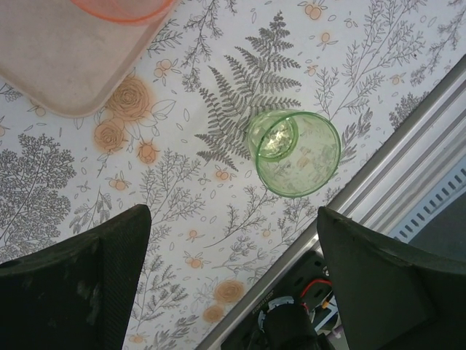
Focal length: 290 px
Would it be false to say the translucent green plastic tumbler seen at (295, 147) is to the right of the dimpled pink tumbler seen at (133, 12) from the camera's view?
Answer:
No
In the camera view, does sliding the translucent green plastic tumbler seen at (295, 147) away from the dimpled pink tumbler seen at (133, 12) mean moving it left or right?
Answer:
Right
